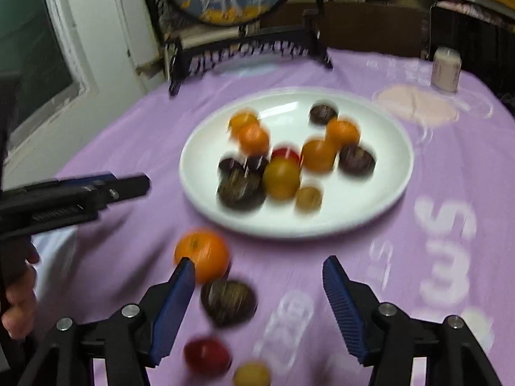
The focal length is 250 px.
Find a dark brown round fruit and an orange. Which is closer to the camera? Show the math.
Dark brown round fruit: pixel (355, 160), depth ~ 24.0 cm
Orange: pixel (202, 247), depth ~ 18.5 cm
Comparison: 18.5 < 24.0
Closer to the camera: orange
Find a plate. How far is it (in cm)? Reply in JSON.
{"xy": [350, 201], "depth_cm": 22.7}
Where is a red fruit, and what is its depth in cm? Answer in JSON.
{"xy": [206, 356], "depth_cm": 13.3}
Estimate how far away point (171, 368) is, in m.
0.147
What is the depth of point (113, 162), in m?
0.352
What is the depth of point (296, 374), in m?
0.139
